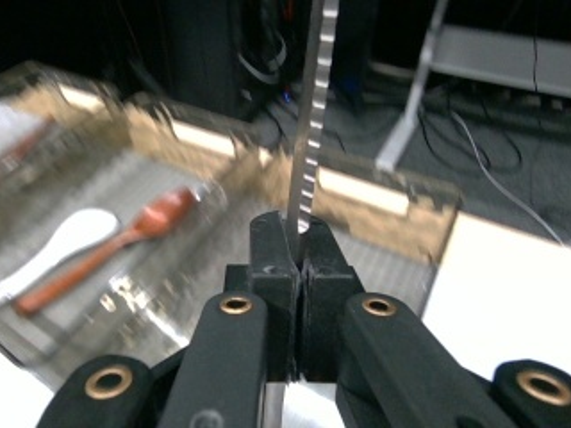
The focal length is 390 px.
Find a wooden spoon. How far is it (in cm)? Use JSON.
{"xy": [161, 216], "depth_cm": 36.7}
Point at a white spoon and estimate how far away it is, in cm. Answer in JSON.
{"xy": [86, 227], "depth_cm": 36.8}
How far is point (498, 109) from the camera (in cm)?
166.5
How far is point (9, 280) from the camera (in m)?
0.344
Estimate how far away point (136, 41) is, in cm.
144.3
